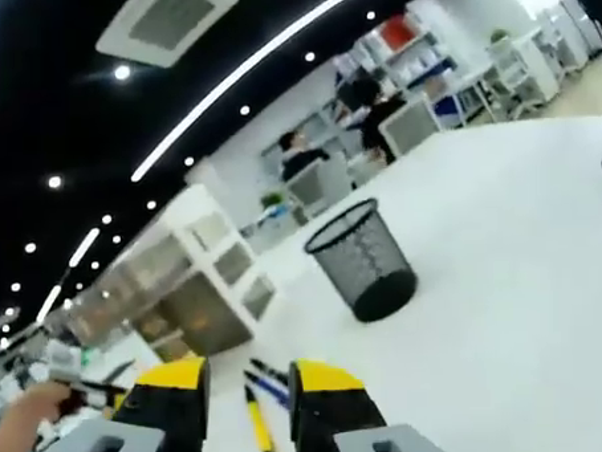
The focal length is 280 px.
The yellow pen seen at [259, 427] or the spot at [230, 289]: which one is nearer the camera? the yellow pen seen at [259, 427]
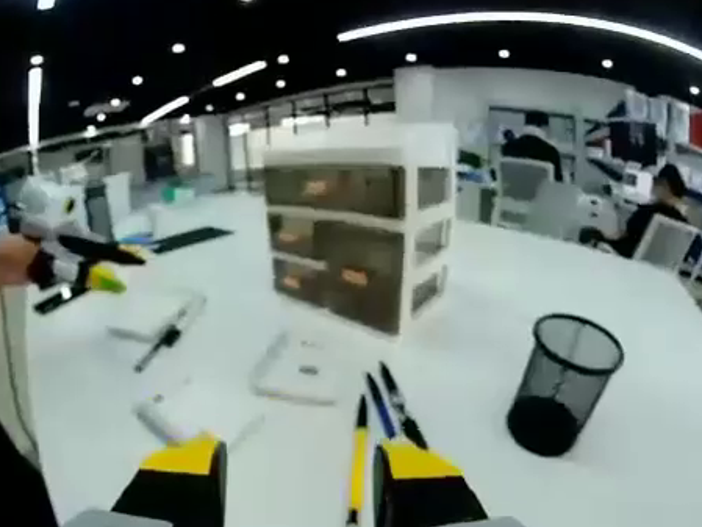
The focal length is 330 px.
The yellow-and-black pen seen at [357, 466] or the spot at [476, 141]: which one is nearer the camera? the yellow-and-black pen seen at [357, 466]
